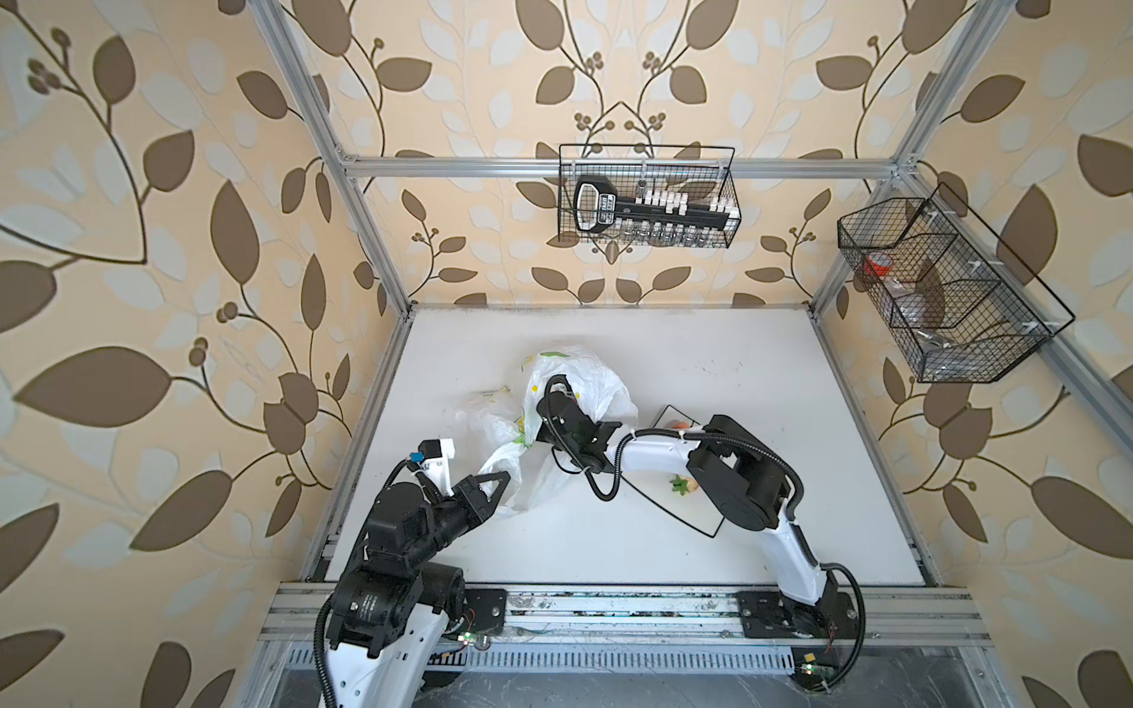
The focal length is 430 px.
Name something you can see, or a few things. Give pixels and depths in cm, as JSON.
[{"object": "aluminium base rail", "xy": [547, 629], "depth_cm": 74.0}, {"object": "black handled tool in basket", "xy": [598, 206], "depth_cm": 85.9}, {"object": "red item in right basket", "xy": [877, 269], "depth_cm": 90.6}]
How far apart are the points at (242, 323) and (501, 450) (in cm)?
46.5
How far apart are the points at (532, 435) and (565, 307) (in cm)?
55.3
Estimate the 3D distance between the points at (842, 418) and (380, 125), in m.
1.198
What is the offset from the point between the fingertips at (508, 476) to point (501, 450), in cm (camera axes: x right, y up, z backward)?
-0.9, 4.5, 1.3
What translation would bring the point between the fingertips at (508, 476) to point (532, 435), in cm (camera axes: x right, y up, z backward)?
3.2, 5.6, -5.9
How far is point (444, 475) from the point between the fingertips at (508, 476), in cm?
11.0
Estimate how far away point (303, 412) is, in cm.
84.9
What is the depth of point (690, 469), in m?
0.542
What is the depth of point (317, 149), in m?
0.898
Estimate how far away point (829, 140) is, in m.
0.903
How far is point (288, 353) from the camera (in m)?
0.806
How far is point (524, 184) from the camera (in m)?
0.985
